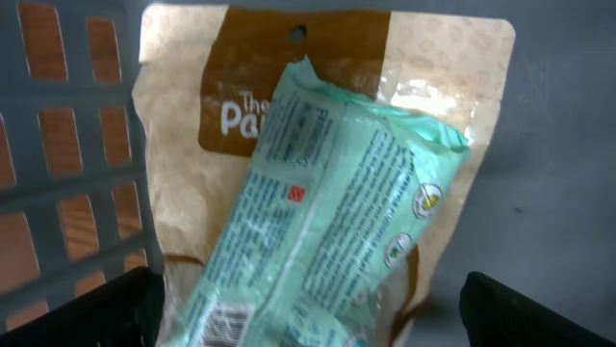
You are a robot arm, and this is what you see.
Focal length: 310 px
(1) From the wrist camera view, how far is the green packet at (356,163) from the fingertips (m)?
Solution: 0.041
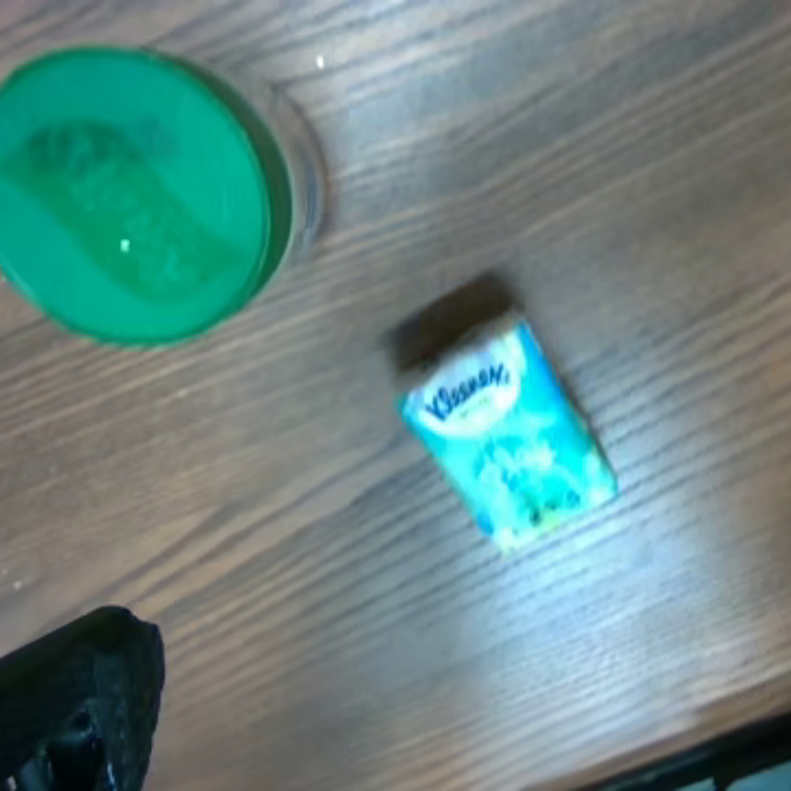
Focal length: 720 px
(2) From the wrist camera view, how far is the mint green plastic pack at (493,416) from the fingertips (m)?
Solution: 0.147
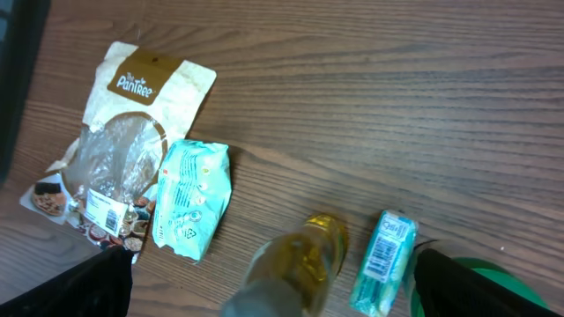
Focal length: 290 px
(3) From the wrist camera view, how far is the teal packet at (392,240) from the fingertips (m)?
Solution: 0.131
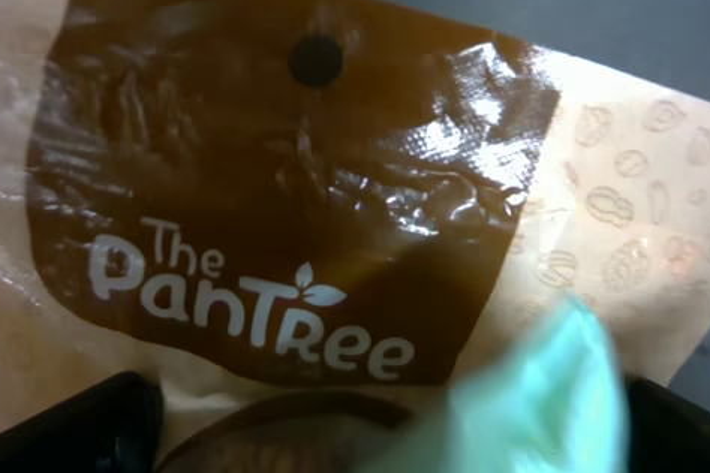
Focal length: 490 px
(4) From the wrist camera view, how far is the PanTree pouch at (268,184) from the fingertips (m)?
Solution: 0.047
